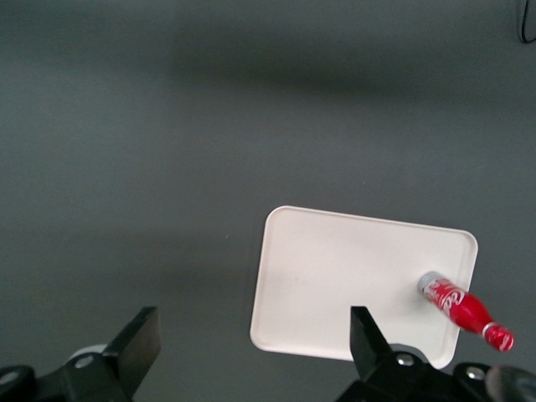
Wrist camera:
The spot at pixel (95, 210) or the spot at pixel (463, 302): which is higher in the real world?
The spot at pixel (463, 302).
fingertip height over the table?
40.5cm.
